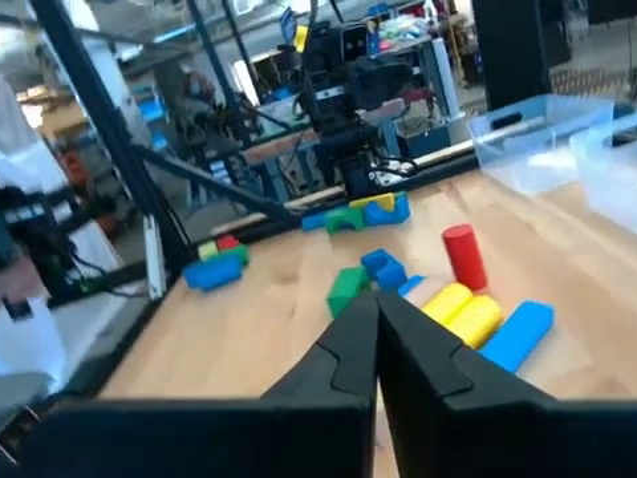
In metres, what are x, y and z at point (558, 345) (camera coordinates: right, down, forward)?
(0.178, 0.079, 0.312)

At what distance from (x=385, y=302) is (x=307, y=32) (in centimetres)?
58.0

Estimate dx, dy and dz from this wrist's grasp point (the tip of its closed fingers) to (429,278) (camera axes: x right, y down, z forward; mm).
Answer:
(96, 21, 317)

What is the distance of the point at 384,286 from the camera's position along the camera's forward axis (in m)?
0.449

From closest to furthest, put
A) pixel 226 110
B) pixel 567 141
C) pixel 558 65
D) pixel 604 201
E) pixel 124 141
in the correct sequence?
pixel 604 201, pixel 567 141, pixel 124 141, pixel 226 110, pixel 558 65

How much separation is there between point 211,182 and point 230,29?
119.64 inches

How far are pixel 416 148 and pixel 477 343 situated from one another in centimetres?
231.9

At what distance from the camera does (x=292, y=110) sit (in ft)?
7.593

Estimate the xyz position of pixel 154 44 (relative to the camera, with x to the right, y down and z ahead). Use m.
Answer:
(-1.500, -1.783, 3.977)

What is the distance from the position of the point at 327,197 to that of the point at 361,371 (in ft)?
2.505

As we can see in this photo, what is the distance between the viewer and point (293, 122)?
224.0 centimetres

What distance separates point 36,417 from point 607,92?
4.733 m

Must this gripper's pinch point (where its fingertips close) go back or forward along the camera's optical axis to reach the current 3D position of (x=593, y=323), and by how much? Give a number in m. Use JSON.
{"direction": "forward", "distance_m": 0.211}

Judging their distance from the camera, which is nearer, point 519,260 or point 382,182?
point 519,260

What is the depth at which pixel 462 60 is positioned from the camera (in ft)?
16.497

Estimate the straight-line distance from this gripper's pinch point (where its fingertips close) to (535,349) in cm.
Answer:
26.2

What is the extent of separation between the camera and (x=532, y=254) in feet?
1.418

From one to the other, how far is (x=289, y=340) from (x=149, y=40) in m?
4.427

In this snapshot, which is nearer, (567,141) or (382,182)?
(567,141)

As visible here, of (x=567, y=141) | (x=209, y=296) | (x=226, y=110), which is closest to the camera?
(x=567, y=141)

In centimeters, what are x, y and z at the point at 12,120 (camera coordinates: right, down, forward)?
(-212.8, -82.7, 304.9)

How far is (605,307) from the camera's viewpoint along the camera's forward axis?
0.329m

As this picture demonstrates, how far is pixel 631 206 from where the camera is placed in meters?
0.386

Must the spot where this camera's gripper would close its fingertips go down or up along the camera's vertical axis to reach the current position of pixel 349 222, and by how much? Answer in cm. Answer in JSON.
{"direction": "up", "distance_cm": 4.4}

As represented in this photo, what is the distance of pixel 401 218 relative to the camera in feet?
2.074

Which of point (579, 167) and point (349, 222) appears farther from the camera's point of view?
point (349, 222)

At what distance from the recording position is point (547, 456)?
3.7cm
